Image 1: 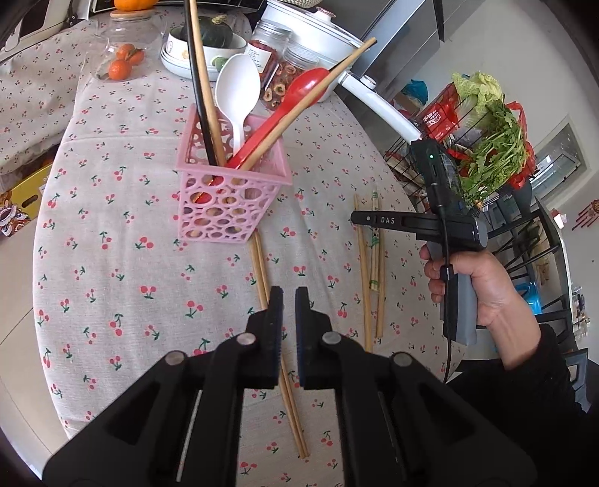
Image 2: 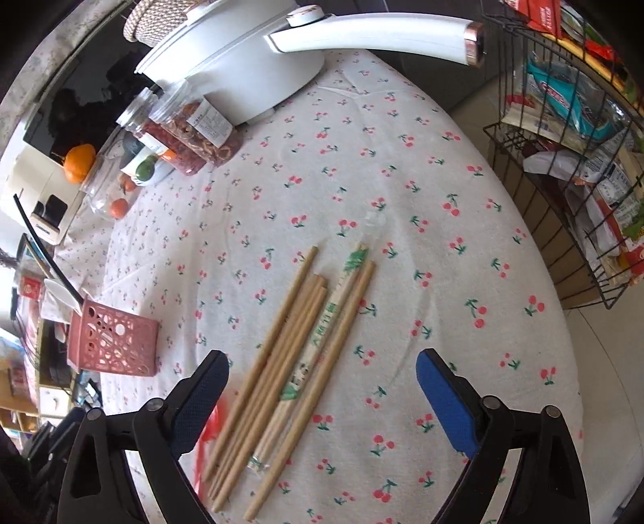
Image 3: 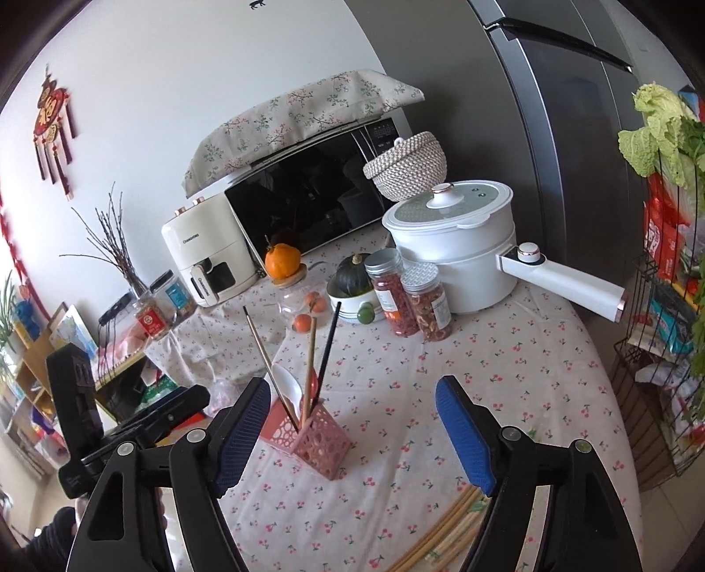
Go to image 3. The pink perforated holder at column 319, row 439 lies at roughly 11.6 inches from the camera.
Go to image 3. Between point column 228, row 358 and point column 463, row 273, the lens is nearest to point column 463, row 273.
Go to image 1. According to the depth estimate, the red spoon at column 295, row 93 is 5.9 inches from the camera.
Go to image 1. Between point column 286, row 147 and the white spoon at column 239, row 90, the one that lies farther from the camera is point column 286, row 147.
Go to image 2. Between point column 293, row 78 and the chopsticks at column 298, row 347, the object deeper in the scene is point column 293, row 78.
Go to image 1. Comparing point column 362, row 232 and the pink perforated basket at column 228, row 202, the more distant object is point column 362, row 232.
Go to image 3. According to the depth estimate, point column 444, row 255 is 14.9 inches from the camera.
